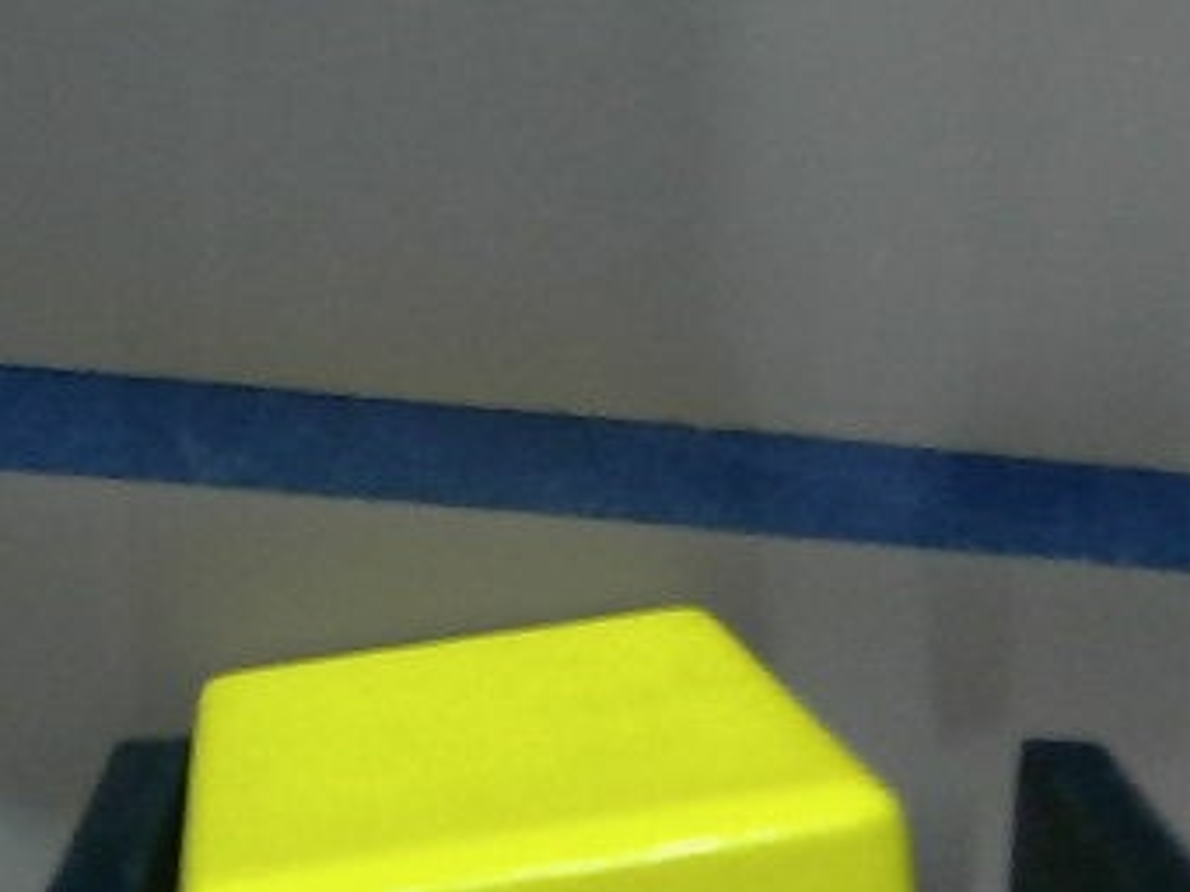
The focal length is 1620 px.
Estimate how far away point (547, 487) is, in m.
0.164
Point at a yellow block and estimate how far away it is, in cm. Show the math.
Position in the image: (565, 872)
Endpoints: (187, 864), (908, 864)
Apparent size = 908 - 187 = 721 px
Actual size ~ 5.3 cm
Depth = focal length * actual size / apparent size = 1620 * 5.3 / 721 = 11.9 cm
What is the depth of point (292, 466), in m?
0.161
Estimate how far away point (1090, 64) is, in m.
0.165
